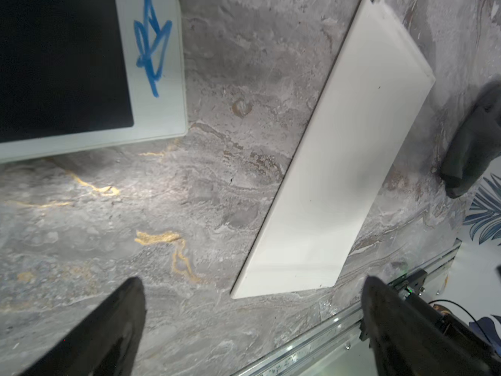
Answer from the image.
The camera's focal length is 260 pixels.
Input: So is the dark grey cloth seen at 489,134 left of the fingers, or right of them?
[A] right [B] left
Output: [A] right
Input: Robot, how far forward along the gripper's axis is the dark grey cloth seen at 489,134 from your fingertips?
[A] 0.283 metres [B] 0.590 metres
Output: [A] 0.283 metres
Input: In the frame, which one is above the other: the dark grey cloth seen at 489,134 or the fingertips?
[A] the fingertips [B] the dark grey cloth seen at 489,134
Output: [B] the dark grey cloth seen at 489,134
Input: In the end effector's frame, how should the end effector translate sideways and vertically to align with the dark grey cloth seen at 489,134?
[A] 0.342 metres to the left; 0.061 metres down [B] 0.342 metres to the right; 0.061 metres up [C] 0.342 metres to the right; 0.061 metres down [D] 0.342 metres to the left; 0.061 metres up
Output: [C] 0.342 metres to the right; 0.061 metres down
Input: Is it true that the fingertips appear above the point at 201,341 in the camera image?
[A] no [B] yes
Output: [B] yes
